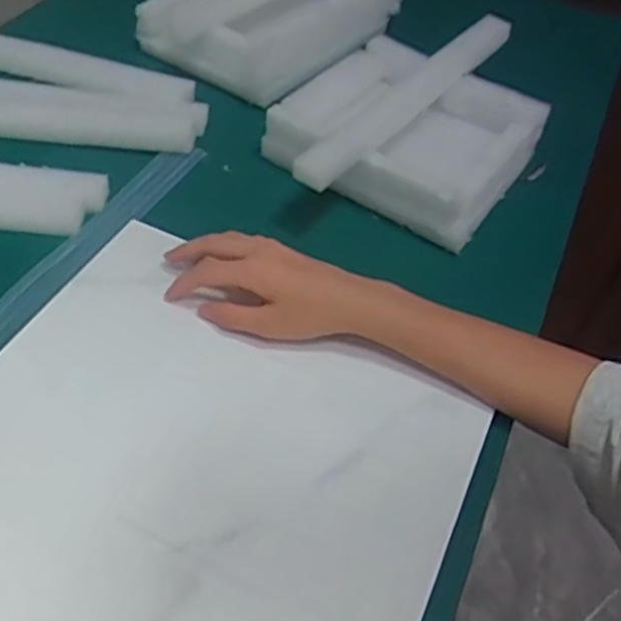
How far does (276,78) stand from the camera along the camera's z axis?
26.84 inches

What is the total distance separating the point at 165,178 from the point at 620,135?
2.267ft

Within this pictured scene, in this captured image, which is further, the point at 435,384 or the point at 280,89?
the point at 280,89

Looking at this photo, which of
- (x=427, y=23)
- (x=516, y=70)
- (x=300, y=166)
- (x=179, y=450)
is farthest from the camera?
(x=427, y=23)

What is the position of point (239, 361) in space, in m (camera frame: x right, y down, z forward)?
(-0.047, 0.033, 0.476)

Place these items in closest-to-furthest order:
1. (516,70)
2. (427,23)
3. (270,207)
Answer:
(270,207) → (516,70) → (427,23)

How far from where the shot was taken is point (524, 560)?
1.205 metres

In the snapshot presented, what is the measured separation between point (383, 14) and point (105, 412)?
555mm

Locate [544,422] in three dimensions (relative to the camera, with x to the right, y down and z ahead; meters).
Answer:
(0.146, 0.070, 0.458)

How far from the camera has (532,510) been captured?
4.260ft

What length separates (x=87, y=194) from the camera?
0.570 m

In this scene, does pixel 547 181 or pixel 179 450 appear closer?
pixel 179 450

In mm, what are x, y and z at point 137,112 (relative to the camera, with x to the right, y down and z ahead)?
(-152, -174, 635)

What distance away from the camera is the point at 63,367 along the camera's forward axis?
1.500ft

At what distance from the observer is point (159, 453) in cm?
41.9

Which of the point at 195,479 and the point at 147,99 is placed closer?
the point at 195,479

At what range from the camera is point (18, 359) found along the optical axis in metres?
0.462

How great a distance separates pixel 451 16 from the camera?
41.16 inches

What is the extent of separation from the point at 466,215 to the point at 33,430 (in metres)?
0.348

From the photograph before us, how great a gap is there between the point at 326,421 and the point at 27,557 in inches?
7.24

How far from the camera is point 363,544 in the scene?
412 millimetres

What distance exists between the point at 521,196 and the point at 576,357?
0.242 m

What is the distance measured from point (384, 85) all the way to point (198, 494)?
0.438 meters
